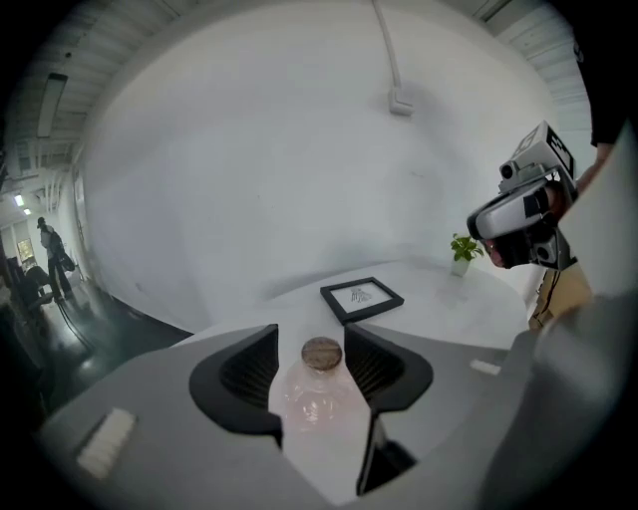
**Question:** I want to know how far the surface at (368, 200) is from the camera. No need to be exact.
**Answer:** About 51 centimetres

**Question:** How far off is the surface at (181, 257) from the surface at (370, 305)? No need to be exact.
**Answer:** About 92 centimetres

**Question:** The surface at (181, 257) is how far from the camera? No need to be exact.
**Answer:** About 65 centimetres

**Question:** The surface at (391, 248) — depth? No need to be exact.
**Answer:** About 56 centimetres

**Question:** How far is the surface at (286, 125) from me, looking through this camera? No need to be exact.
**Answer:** About 44 centimetres

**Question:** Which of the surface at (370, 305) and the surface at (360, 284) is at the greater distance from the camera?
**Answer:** The surface at (360, 284)

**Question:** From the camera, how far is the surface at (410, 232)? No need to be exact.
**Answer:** About 54 centimetres

